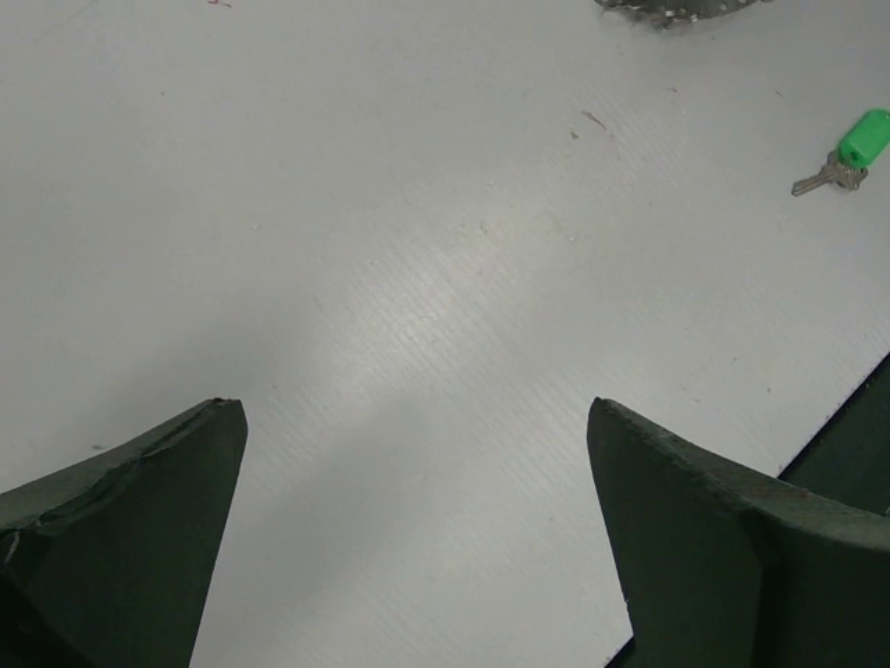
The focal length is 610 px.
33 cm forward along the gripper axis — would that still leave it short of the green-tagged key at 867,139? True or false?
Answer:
False
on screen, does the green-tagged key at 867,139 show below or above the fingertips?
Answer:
Above
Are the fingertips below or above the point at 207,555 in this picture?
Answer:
Above
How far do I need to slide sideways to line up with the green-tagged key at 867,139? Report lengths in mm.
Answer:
282 to the right
